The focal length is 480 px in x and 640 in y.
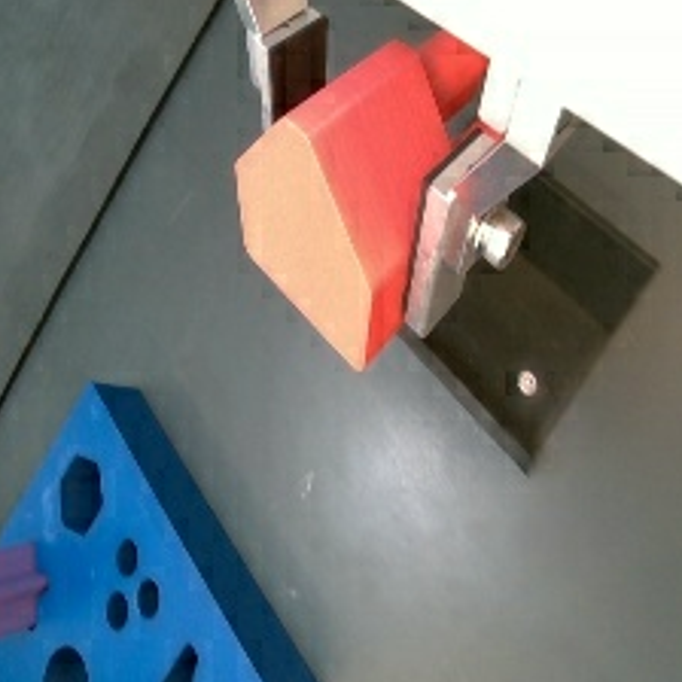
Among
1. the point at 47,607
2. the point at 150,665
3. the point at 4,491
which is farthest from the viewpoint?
the point at 4,491

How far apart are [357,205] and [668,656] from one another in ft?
0.858

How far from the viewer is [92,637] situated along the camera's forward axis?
31.8 centimetres

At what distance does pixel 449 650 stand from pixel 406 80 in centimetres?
25.6

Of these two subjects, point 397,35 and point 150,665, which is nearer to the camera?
point 150,665

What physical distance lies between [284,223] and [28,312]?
398 mm

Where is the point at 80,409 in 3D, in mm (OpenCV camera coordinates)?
(-193, 38, 346)

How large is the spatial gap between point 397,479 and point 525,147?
0.235 meters

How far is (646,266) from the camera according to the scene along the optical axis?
0.248 m

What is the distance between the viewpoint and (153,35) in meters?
0.398

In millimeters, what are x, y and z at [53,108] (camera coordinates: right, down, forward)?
(-243, -148, 388)

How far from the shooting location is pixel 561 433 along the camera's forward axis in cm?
28.4

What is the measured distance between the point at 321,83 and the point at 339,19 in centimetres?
25.1

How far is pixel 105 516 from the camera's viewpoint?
32.7cm

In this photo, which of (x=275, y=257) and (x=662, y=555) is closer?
(x=275, y=257)

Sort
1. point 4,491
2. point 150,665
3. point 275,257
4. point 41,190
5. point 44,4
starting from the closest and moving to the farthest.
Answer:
point 275,257 < point 150,665 < point 44,4 < point 41,190 < point 4,491

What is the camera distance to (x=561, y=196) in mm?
265

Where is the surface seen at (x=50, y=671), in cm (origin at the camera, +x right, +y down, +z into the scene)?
(-20.6, 17.6, 33.2)

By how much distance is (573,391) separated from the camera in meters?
0.279

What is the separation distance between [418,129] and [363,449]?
21.6cm

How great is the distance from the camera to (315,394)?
13.39 inches

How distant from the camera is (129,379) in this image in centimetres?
39.8

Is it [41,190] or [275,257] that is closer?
[275,257]
